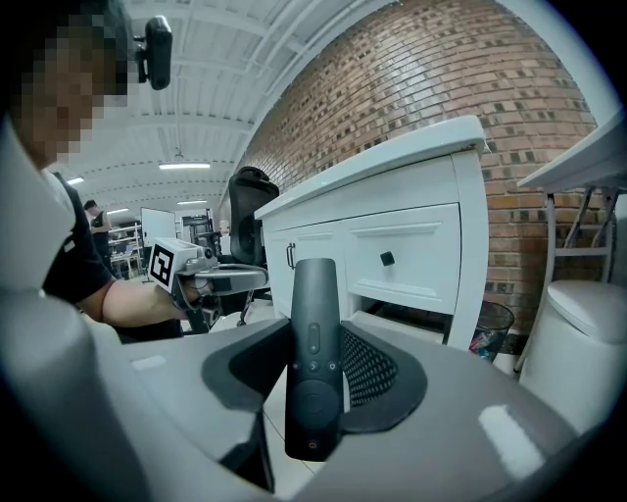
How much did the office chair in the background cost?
Can't tell from the photo.

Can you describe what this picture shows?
A gripper holds a black remote control in front of a white cabinet by a brick wall, with a person on the left holding another device that has a black-and-white marker on it.

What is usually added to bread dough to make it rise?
Yeast

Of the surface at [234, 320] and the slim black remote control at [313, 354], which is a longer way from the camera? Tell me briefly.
That's the surface at [234, 320].

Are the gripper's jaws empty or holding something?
They are holding something.

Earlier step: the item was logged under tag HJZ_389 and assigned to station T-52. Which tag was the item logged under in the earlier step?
HJZ_389

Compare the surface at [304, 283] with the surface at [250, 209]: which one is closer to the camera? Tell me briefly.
the surface at [304, 283]

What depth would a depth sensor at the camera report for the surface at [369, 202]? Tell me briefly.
Estimated at 34.4 cm.

